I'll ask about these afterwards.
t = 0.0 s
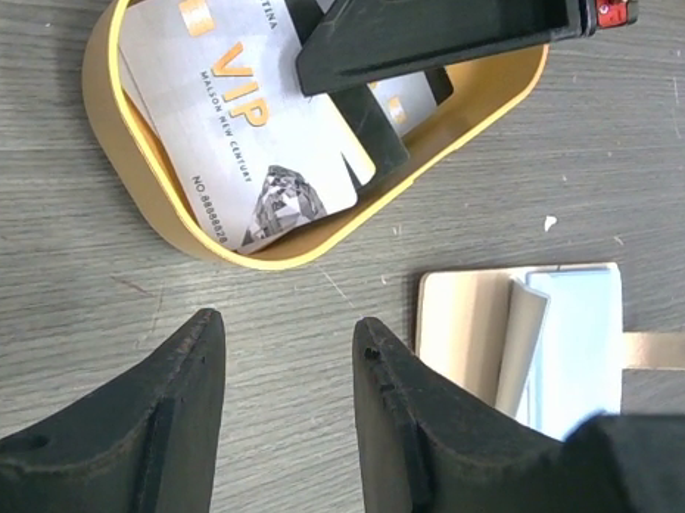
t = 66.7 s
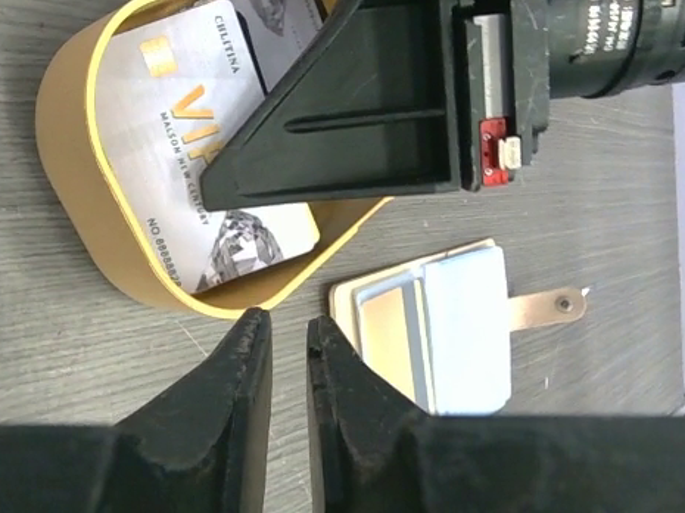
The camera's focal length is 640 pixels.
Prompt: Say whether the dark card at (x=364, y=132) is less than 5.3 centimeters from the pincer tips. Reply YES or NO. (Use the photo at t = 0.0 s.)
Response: NO

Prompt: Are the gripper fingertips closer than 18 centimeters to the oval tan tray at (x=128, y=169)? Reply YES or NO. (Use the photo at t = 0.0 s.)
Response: YES

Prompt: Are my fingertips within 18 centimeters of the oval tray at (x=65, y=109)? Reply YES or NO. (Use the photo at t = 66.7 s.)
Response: YES

